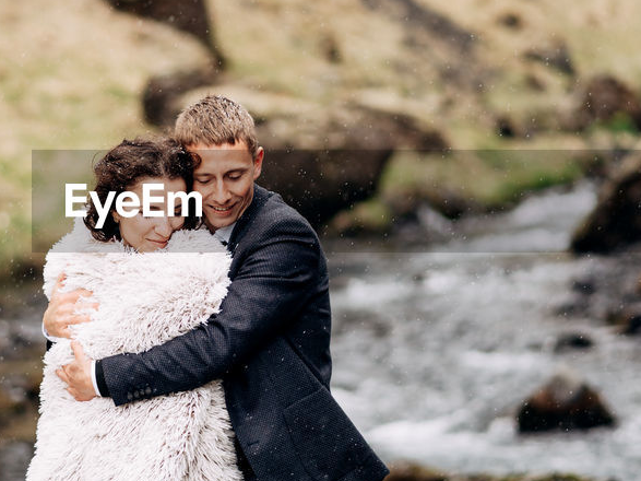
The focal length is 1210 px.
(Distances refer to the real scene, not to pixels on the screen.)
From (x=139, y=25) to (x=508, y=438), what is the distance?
20.3 metres

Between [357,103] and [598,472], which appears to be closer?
[598,472]

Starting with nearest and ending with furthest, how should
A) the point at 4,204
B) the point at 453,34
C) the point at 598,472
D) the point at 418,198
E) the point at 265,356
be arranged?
1. the point at 265,356
2. the point at 598,472
3. the point at 4,204
4. the point at 418,198
5. the point at 453,34

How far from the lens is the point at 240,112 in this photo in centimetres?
341

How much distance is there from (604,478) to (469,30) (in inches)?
1152

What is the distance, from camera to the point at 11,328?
1605cm

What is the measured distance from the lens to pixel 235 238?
11.4 ft

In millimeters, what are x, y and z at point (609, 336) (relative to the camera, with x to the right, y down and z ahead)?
(3479, 1147, 14946)

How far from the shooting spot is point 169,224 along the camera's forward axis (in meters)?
3.37

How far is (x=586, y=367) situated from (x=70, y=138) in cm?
1402

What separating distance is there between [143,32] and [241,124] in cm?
2675

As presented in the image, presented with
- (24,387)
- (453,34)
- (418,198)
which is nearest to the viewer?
(24,387)

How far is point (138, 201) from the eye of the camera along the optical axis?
10.9 feet

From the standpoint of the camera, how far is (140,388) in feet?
10.3

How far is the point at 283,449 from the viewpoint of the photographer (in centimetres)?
334

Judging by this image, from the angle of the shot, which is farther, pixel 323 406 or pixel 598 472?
pixel 598 472

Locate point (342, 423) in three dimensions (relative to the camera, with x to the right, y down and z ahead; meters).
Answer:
(0.06, 0.51, 3.43)

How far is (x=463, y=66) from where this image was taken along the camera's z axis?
34.7 metres

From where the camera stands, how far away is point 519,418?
1165 cm

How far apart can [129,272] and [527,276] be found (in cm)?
1592

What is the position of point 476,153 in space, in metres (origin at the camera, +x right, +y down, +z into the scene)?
(3.59, -2.01, 28.24)

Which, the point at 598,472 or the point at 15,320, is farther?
the point at 15,320

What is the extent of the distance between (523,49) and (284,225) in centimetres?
3416
